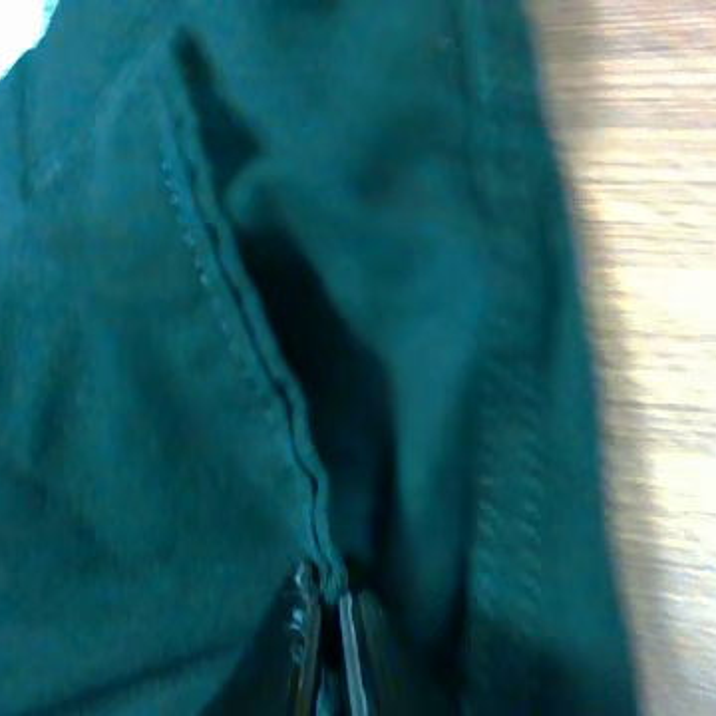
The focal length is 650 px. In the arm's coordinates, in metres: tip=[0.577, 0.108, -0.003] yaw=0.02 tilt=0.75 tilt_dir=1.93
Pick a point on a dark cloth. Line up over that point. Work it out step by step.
Dark cloth: pixel (154, 349)
Where the gripper would land: (354, 589)
Gap right in the image ≈ -0.041 m
Gap up in the image ≈ 0.042 m
Image right, in the arm's axes = (cos(yaw), sin(yaw)) = (cos(0.02), sin(0.02)) = (1.000, 0.020)
Image up, in the arm's axes = (-sin(yaw), cos(yaw)) = (-0.020, 1.000)
Move = gap right * image right + gap up * image up = -0.041 * (1.000, 0.020) + 0.042 * (-0.020, 1.000) = (-0.042, 0.041) m
Target = tip + move = (0.577, 0.108) + (-0.042, 0.041) = (0.535, 0.149) m
Distance to move = sqrt((-0.042)^2 + 0.041^2) = 0.059 m
Lined up before moving (within 0.02 m)? 0.059 >= 0.02, so no
